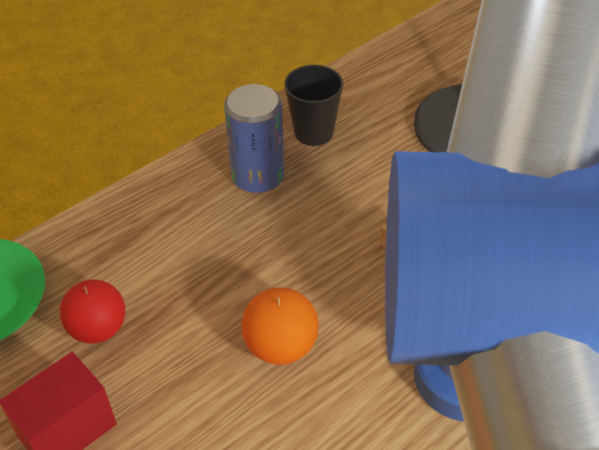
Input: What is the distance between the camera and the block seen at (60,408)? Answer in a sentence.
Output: I'd estimate 794 millimetres.
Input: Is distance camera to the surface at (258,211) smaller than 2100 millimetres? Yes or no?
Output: yes
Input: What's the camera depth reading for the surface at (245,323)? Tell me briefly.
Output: Depth: 871 millimetres.
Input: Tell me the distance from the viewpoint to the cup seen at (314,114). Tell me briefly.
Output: About 1068 millimetres.
